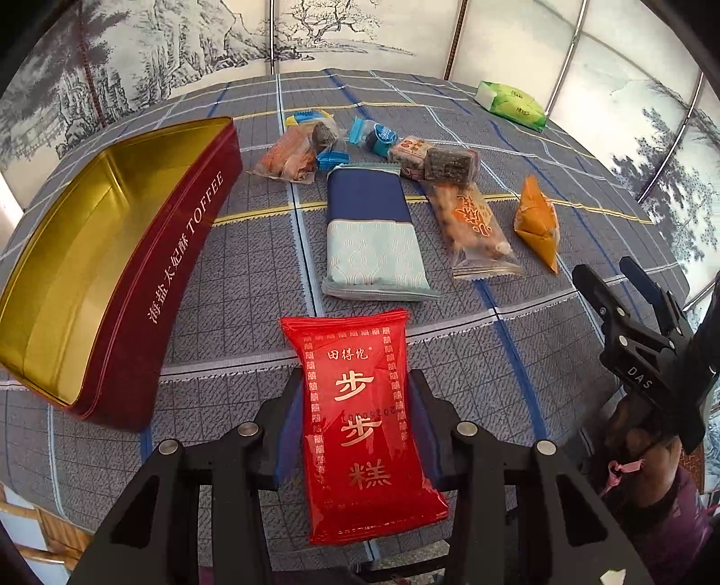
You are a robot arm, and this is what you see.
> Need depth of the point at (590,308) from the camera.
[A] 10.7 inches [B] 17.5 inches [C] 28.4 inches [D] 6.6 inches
[D] 6.6 inches
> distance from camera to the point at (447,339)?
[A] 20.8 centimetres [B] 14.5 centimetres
[B] 14.5 centimetres
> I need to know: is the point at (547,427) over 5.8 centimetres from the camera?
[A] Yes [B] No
[A] Yes
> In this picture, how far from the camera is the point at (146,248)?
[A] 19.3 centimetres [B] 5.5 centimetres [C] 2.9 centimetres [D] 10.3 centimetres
[D] 10.3 centimetres
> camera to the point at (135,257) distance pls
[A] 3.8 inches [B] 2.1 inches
[A] 3.8 inches
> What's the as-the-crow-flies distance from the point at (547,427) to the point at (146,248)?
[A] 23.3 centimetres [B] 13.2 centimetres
[A] 23.3 centimetres
